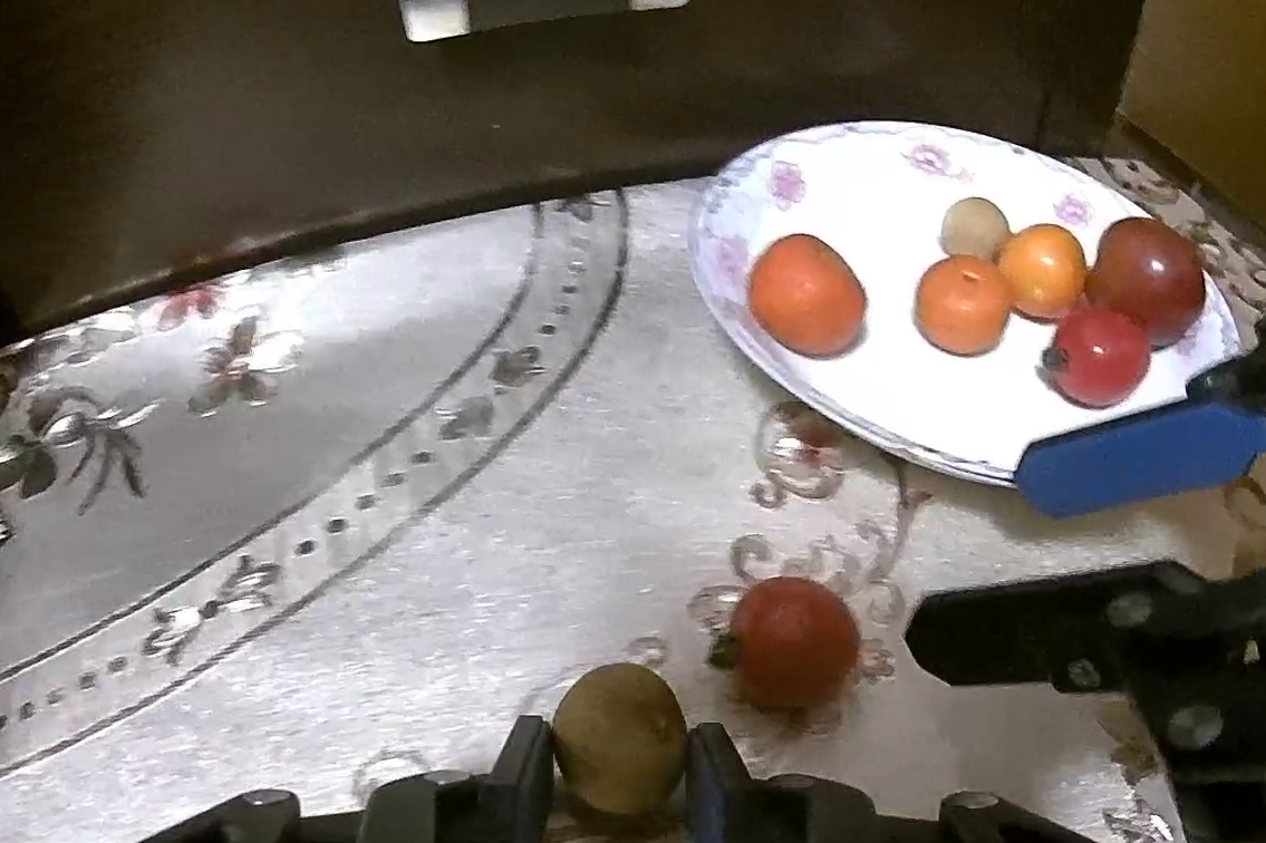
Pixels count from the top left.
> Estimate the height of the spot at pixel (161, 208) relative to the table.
about 4.0 cm
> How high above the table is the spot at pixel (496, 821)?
about 6.5 cm
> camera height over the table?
about 17.1 cm
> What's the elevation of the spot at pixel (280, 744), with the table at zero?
about 0.0 cm
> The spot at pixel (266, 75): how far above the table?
about 7.8 cm
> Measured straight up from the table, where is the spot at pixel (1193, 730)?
about 9.1 cm
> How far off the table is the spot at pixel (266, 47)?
about 8.8 cm
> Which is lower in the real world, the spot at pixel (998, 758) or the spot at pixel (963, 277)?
the spot at pixel (998, 758)
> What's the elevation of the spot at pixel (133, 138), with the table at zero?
about 7.0 cm
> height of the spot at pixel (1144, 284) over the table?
about 4.5 cm
